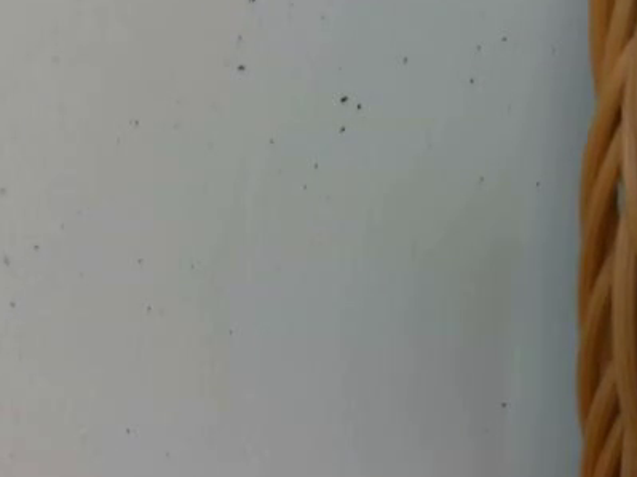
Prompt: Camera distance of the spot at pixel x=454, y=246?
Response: About 8.1 in.

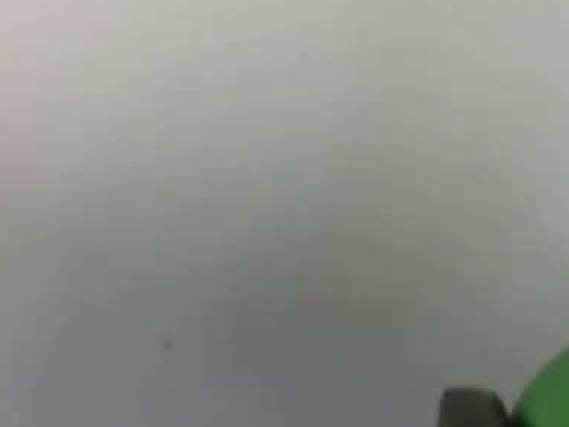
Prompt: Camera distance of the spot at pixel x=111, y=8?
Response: About 7.0 in.

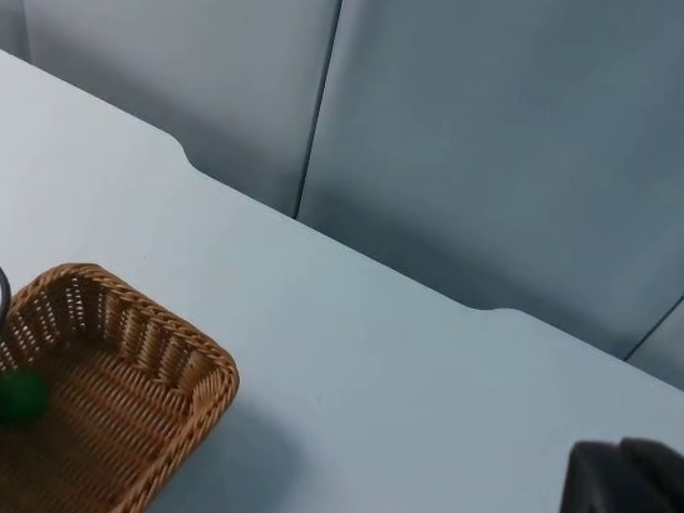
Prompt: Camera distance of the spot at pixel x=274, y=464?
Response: About 25.2 in.

